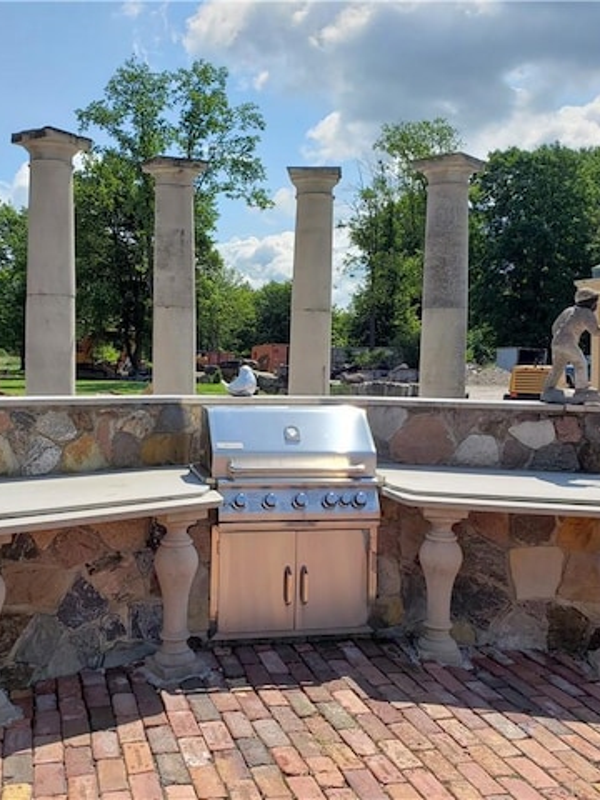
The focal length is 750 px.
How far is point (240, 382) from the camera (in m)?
4.801
